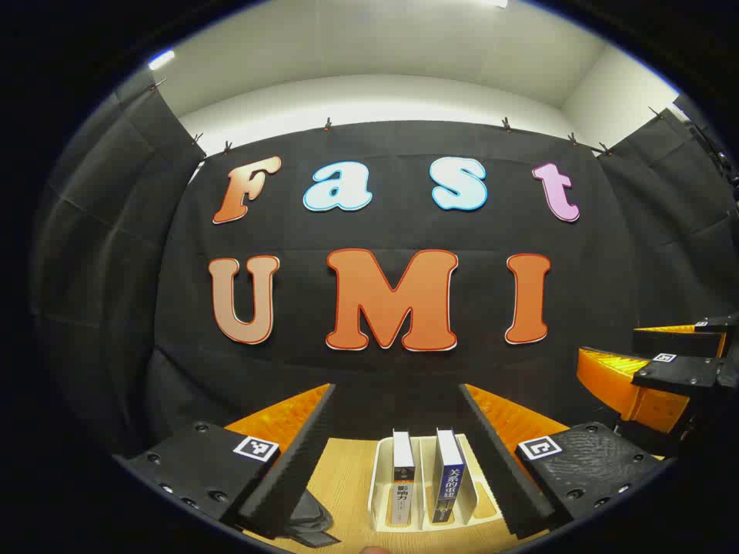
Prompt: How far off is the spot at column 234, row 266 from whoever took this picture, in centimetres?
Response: 75.4cm.

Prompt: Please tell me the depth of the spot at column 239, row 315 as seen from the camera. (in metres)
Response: The camera is 0.742m from the spot at column 239, row 315.

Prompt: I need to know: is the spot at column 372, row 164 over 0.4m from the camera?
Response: yes

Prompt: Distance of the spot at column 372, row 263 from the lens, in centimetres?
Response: Approximately 68.4cm.

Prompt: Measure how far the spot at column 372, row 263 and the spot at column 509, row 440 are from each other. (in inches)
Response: It comes to 24.8in.

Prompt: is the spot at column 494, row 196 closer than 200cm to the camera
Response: yes

